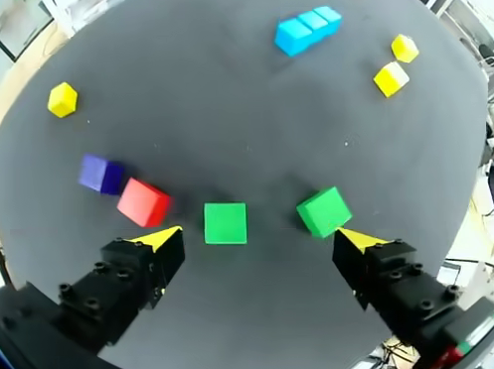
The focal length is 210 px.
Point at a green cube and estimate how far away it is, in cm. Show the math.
Location: (225, 218)
Endpoints: (205, 223), (246, 223)
Size in pixels = 246 - 205 = 41 px
Real size ≈ 2.9 cm
Depth = focal length · real size / size in pixels = 210 · 2.9 / 41 = 14.9 cm
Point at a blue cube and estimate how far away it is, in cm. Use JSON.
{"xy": [101, 175], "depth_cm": 14.3}
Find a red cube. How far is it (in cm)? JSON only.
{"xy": [143, 203], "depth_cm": 14.1}
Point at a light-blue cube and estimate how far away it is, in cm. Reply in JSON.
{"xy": [293, 38], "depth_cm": 20.1}
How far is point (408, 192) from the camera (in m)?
0.188
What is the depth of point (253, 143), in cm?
19.1
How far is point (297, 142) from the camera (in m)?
0.195
